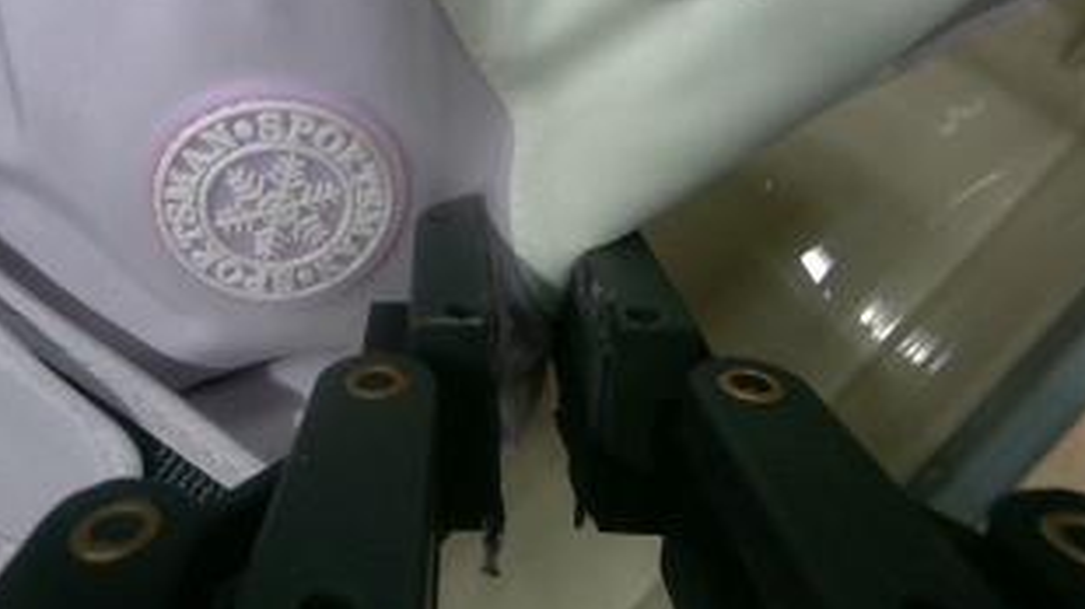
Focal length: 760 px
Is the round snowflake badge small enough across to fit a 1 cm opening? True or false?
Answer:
False
